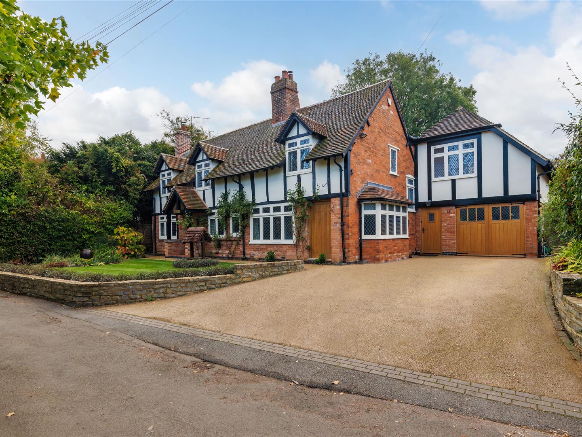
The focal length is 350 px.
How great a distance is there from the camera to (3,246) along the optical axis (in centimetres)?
1604

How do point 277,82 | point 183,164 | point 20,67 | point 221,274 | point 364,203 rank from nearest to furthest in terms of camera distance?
1. point 20,67
2. point 221,274
3. point 364,203
4. point 277,82
5. point 183,164

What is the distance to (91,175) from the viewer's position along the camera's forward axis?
22.9 m

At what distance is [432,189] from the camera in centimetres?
1768

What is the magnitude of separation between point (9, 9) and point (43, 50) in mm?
819

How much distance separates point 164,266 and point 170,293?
21.1 ft

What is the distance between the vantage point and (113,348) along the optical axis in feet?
19.1

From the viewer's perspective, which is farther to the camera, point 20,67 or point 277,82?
point 277,82

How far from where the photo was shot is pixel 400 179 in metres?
17.5

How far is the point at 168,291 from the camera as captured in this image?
31.8 feet

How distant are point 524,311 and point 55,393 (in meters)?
7.44

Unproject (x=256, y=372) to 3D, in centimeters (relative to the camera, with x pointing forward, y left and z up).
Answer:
(474, 46, -206)

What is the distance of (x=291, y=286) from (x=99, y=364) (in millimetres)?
5737

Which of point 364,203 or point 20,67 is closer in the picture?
point 20,67

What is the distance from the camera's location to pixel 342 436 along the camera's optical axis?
3213 mm

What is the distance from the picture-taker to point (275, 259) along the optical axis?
1634cm

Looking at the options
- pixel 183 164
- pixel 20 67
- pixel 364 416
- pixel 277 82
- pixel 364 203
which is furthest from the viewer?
pixel 183 164

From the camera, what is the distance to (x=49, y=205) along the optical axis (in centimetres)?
1833

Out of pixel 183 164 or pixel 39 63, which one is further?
pixel 183 164

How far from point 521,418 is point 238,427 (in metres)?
2.79

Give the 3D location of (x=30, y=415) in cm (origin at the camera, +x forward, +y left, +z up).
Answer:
(371, 266, -201)

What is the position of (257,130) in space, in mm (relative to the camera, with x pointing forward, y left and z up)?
(21088, 1963, 5208)

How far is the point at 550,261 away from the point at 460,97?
947 inches
